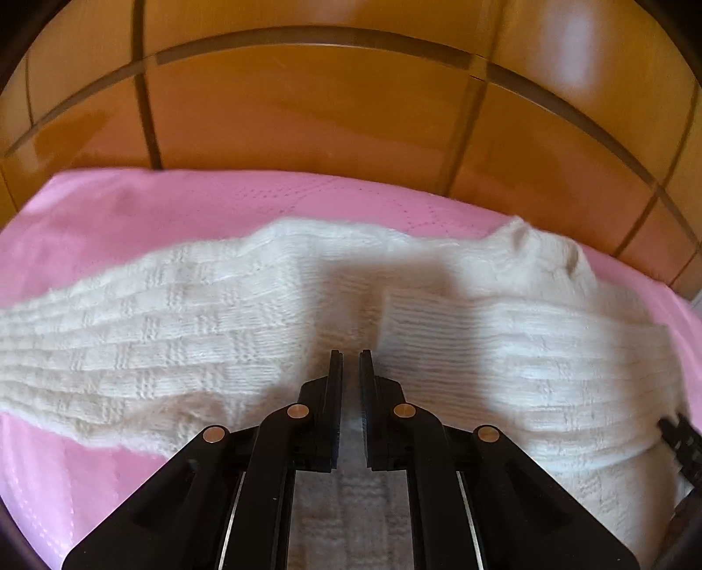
more distant: pixel (181, 176) or pixel (359, 267): pixel (181, 176)
true distance pixel (319, 325) to pixel (557, 204) (cm): 33
which farther pixel (412, 344) vs pixel (557, 204): pixel (557, 204)
camera depth of pixel (338, 173) (cm): 27
pixel (412, 344) to pixel (181, 176) dist (cm): 29
depth of pixel (319, 325) (cm): 13
pixel (342, 140) range from camera (cm): 24
